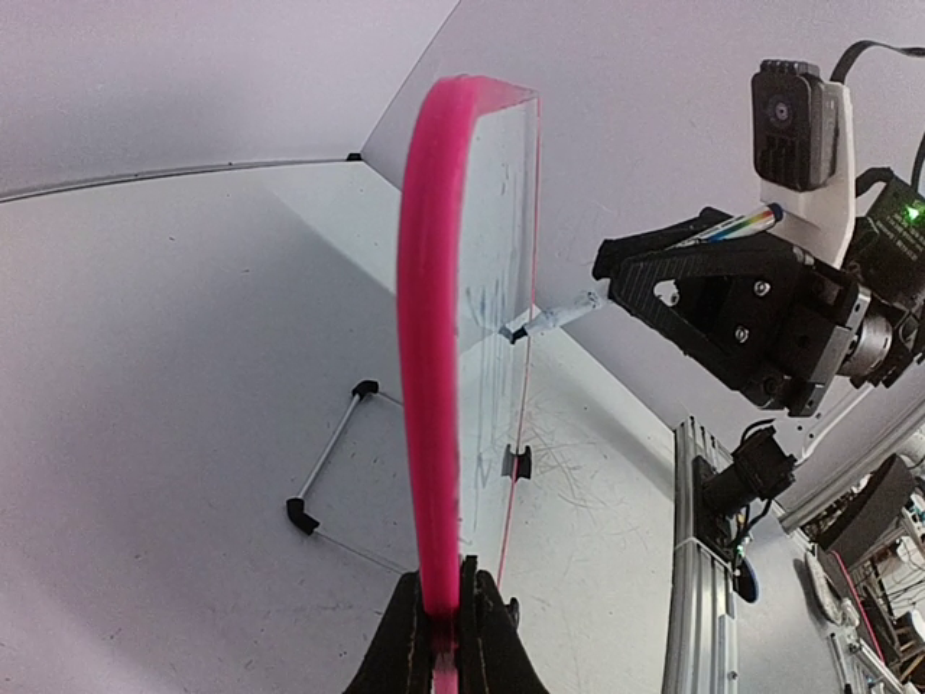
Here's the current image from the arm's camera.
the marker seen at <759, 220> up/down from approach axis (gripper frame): 0.056 meters up
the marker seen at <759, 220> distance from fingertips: 0.186 meters
